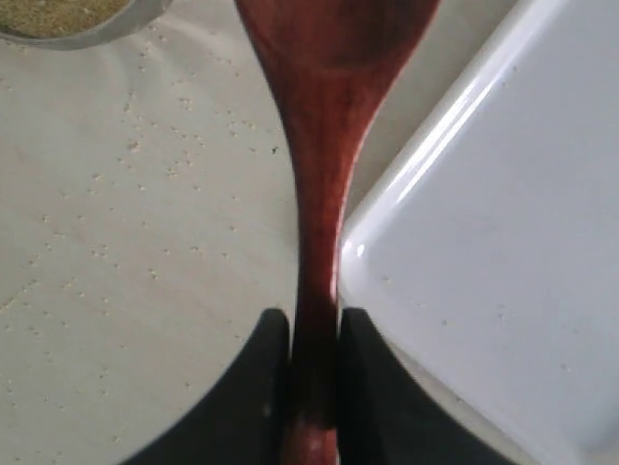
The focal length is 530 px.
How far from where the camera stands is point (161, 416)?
0.321 m

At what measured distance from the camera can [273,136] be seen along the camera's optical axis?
0.936ft

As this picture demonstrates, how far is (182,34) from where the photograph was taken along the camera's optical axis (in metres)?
0.286

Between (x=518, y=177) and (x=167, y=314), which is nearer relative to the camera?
(x=518, y=177)

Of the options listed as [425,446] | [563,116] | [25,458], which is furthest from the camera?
[25,458]

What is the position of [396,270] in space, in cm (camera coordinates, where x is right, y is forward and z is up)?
(4.7, 28.4, -2.0)

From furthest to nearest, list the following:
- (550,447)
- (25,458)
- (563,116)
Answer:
(25,458) > (550,447) > (563,116)

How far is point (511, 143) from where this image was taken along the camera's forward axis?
0.265 metres

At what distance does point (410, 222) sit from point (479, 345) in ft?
0.243

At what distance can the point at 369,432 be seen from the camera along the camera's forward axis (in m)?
0.076

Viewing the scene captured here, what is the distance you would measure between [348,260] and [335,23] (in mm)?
196

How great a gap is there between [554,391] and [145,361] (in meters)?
0.226

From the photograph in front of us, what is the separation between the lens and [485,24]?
259 millimetres

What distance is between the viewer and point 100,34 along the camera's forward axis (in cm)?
23.1

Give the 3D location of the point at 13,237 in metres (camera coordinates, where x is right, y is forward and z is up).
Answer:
(-0.176, 0.321, -0.003)

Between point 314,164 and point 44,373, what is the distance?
302mm

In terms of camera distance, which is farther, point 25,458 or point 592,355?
point 25,458

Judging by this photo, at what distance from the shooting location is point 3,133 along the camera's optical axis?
313mm

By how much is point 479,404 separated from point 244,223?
159mm

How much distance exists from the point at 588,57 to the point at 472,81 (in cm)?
5.5

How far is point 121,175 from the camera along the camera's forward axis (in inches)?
11.95

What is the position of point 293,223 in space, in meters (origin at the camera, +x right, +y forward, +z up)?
(-0.009, 0.290, 0.005)

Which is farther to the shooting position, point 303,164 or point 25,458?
point 25,458
